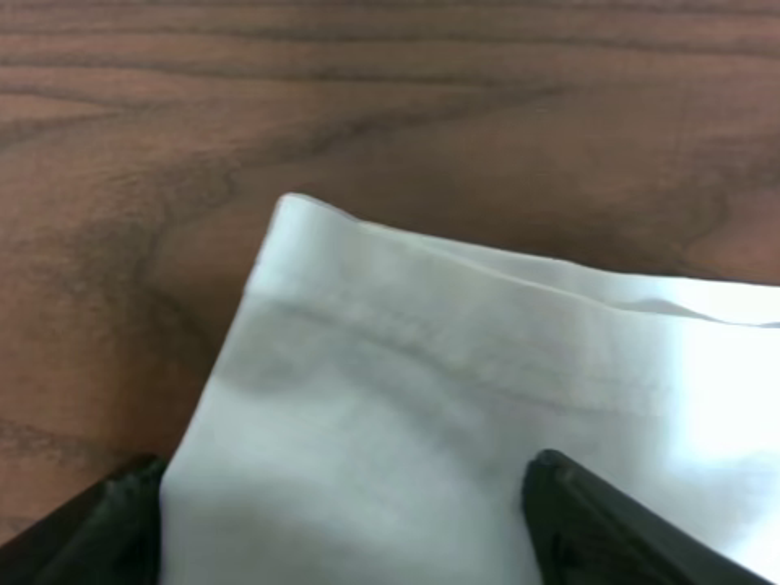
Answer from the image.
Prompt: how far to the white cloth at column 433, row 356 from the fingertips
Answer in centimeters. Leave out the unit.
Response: 2.8

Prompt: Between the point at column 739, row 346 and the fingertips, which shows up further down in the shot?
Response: the fingertips

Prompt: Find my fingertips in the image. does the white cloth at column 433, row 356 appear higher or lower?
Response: higher

